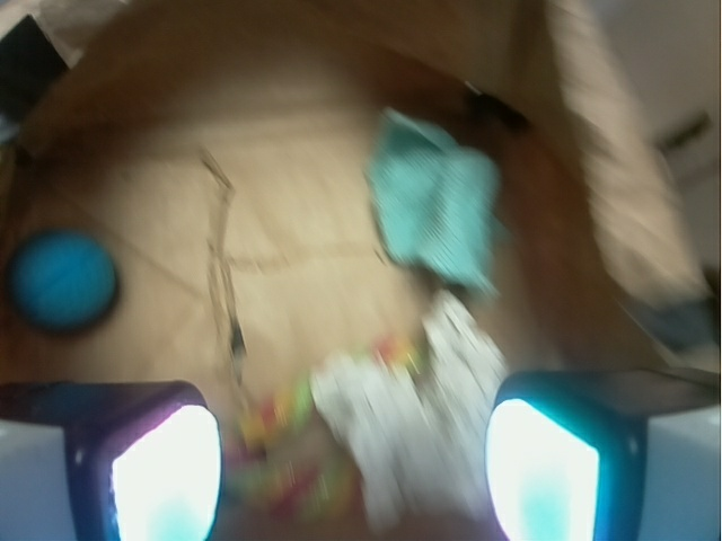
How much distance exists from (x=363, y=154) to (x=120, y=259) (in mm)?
136

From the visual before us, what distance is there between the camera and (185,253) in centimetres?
18.1

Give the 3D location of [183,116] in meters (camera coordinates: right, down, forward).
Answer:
(-0.083, -0.083, 0.189)

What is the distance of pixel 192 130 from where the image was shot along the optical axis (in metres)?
0.191

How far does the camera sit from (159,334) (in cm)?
17.2

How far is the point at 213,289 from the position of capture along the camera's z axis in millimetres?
180

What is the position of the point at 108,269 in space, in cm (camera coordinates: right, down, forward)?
(-10.3, -0.3, 15.9)

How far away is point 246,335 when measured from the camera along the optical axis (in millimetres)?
179

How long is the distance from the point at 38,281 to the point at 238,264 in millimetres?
83

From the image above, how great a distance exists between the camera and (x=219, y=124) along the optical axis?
0.194 m

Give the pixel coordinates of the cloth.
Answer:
(434, 209)

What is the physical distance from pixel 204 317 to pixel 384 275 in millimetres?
92

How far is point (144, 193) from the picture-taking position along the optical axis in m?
0.182

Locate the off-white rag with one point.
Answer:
[405, 424]

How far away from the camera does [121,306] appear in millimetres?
171

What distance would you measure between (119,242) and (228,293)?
58 millimetres
